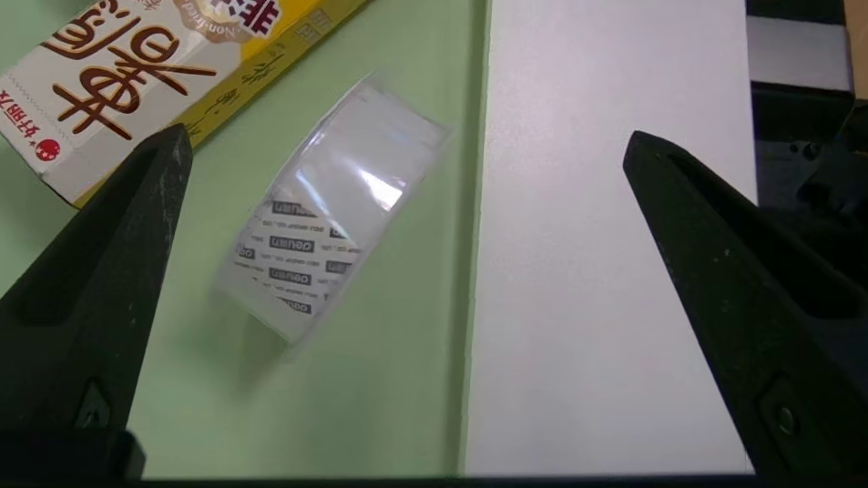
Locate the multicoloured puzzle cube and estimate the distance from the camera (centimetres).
I can't spot any multicoloured puzzle cube.
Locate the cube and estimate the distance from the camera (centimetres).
I don't see any cube in this image.
What's the distance from my viewpoint to the box near (221, 15)?
Roughly 22.3 centimeters
